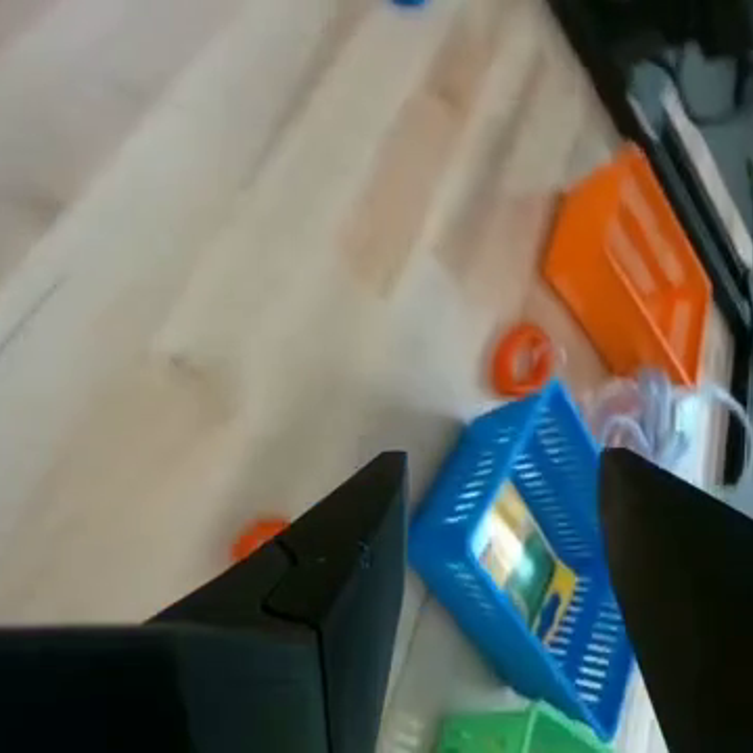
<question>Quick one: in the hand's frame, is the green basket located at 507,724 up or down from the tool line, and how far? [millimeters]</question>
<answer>195 millimeters down.</answer>
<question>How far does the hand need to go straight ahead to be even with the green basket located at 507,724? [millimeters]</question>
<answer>Approximately 131 millimeters.</answer>
